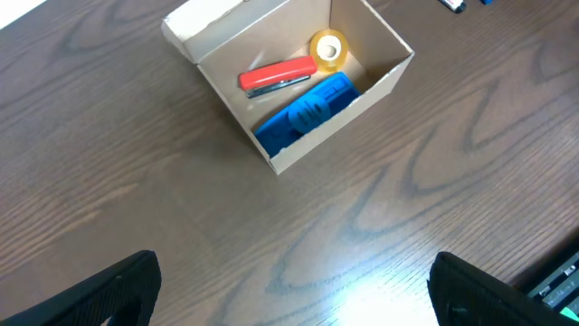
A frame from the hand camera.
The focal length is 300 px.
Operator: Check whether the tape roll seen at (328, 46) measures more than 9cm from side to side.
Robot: No
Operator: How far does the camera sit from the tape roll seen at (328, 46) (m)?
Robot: Close to 0.401m.
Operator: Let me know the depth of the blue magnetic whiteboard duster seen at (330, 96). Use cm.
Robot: 37.7cm from the camera.
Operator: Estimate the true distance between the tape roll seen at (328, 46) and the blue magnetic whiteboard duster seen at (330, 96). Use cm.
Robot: Roughly 7.8cm in a straight line.
